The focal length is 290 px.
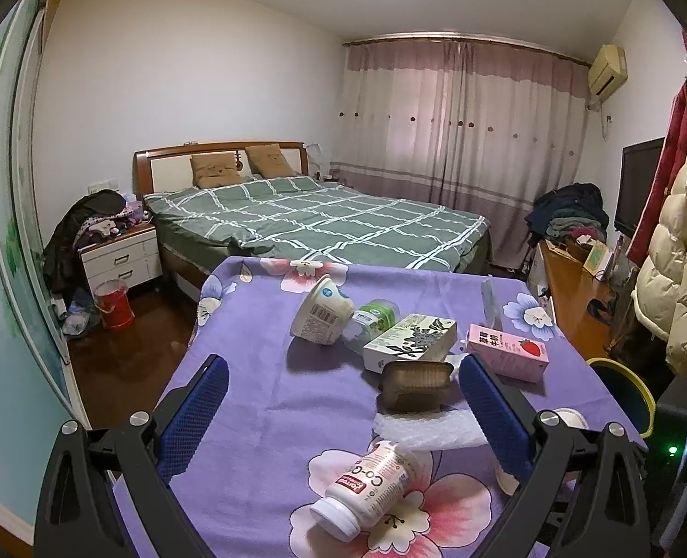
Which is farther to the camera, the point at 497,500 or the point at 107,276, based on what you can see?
the point at 107,276

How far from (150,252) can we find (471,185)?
3.046 m

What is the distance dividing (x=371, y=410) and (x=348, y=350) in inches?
3.93

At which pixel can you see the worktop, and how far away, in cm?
(250,392), 28.2 cm

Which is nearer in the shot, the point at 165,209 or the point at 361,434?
the point at 361,434

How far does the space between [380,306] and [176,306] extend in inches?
68.63

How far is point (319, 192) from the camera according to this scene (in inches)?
98.88

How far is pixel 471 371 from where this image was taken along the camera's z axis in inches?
3.97

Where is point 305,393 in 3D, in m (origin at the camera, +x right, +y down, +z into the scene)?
(-0.042, 0.124, 0.291)

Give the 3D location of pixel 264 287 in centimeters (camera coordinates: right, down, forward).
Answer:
(-14.1, 1.4, 49.6)

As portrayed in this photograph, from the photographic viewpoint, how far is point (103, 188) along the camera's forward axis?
1461mm

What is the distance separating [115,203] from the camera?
1402 mm

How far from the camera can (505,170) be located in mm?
2478

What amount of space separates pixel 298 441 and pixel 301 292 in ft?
0.955

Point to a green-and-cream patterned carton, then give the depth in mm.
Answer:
(410, 344), 315 mm

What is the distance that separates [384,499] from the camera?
0.153 meters

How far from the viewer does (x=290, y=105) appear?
8.833 ft

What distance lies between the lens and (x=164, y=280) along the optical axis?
70.72 inches

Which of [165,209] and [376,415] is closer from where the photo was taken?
[376,415]
